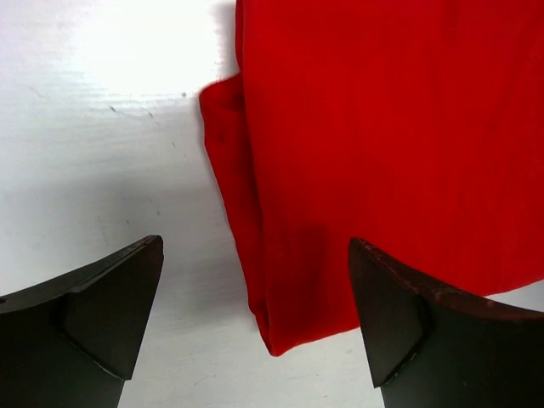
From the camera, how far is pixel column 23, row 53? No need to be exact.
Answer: 6 inches.
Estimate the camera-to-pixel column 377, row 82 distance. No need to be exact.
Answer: 7 inches.
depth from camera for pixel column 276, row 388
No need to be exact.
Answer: 10 inches.
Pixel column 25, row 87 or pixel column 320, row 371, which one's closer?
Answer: Pixel column 25, row 87.
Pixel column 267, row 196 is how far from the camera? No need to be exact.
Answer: 7 inches.
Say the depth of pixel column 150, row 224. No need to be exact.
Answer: 8 inches.
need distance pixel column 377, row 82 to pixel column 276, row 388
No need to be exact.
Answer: 9 inches.
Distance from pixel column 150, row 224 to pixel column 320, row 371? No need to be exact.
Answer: 7 inches.
